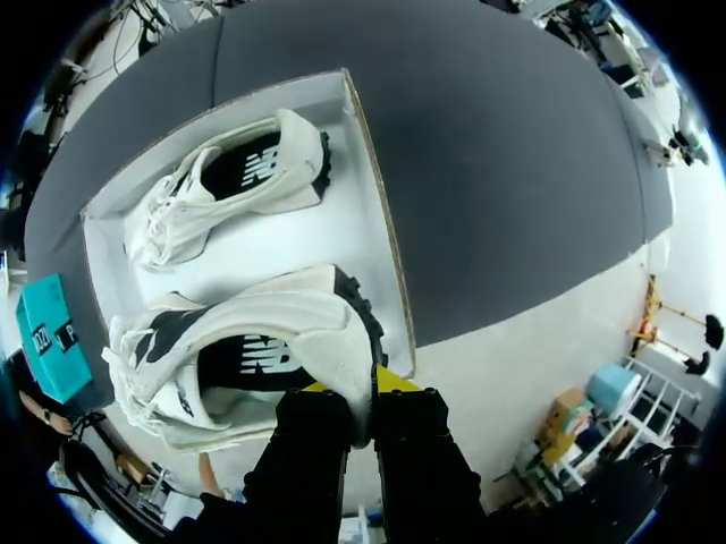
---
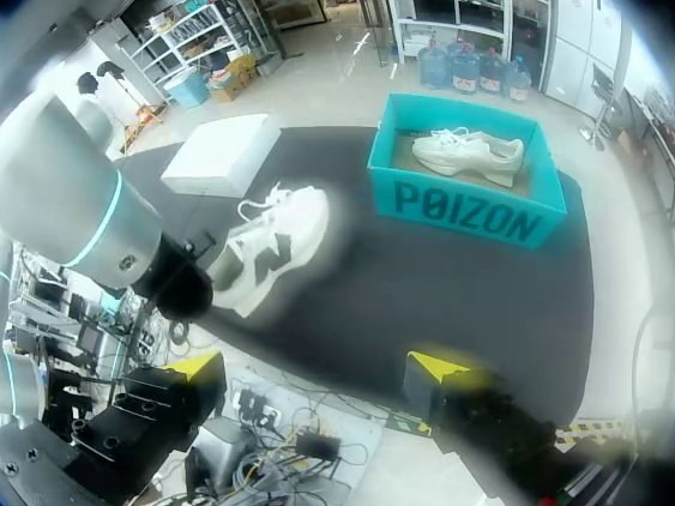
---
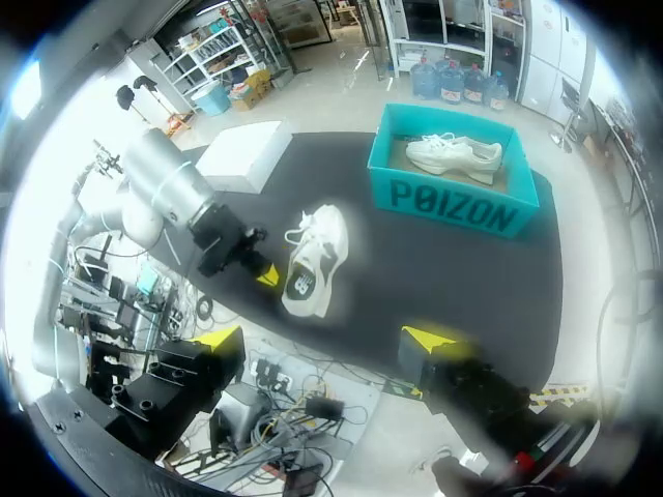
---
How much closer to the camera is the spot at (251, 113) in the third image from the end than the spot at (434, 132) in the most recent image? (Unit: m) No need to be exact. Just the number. 0.37
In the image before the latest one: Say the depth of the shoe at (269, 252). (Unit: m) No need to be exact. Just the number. 0.41
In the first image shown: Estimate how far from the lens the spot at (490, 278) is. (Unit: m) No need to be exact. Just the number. 0.31
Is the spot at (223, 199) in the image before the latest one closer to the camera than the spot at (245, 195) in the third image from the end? no
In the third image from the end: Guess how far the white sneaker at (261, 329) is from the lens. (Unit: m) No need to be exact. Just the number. 0.09
